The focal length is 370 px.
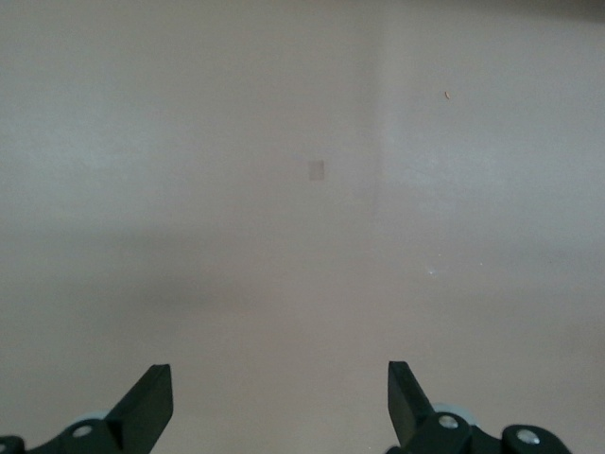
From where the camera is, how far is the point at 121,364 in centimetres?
59.6

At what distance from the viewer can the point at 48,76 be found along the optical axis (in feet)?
1.760

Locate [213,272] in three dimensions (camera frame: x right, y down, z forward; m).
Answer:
(-0.146, 0.066, 0.580)

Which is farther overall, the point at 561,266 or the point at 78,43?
the point at 561,266

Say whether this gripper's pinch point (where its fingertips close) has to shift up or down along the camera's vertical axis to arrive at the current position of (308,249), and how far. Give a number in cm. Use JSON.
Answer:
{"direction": "up", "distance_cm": 3.4}

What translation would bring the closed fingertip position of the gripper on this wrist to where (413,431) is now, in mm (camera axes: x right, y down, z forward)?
(45, 1, -49)

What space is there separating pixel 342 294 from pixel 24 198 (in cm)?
51.6

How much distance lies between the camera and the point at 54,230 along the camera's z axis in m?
0.565

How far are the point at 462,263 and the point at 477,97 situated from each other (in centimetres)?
25.6

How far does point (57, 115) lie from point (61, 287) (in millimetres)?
264

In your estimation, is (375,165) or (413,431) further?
(375,165)

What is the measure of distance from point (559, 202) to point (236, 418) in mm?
632

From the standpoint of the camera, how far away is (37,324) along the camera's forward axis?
0.583m

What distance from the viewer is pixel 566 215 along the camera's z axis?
0.578 meters

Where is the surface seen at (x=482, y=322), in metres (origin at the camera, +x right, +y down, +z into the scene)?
(0.291, 0.149, 0.599)

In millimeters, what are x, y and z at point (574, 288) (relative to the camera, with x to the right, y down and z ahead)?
(440, 93, 594)

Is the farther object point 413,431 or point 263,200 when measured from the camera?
point 263,200

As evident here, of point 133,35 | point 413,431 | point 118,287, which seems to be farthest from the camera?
point 118,287

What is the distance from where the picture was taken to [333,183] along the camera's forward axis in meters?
0.566

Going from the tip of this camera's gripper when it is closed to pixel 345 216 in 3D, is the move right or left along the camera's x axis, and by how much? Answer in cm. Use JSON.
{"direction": "right", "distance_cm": 7.3}

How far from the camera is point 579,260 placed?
58.8 cm

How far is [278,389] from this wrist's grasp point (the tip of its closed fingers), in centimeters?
48.8

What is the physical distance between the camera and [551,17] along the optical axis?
21.24 inches

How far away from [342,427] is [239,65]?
0.604 m

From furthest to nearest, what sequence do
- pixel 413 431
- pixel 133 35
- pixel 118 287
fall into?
pixel 118 287 > pixel 133 35 > pixel 413 431

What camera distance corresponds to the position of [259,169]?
561mm

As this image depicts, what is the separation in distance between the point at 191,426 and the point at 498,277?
565 millimetres
